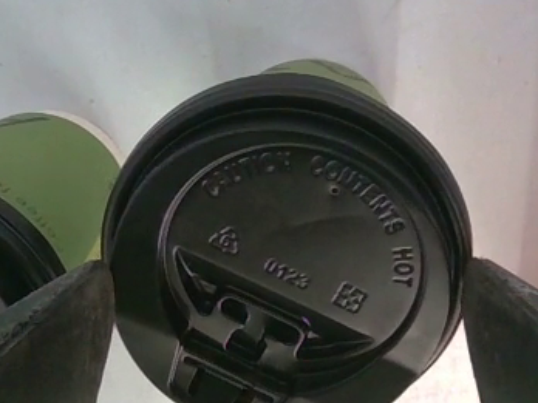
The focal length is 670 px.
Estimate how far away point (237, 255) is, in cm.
14.9
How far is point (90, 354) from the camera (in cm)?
13.0
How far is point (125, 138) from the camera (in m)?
0.266
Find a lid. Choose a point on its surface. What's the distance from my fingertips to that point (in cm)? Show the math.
Where the fingertips would meet: pixel (287, 271), depth ≈ 14.9 cm
Lid: pixel (288, 252), depth ≈ 14.9 cm
Forward = object depth − fingertip depth = 14.9 − 14.9 = 0.0 cm
Right of the fingertips ≈ 0.0 cm
Down from the fingertips ≈ -0.4 cm
Total distance = √(forward² + right² + down²) = √(0.0² + 0.0² + (-0.4)²) = 0.4 cm
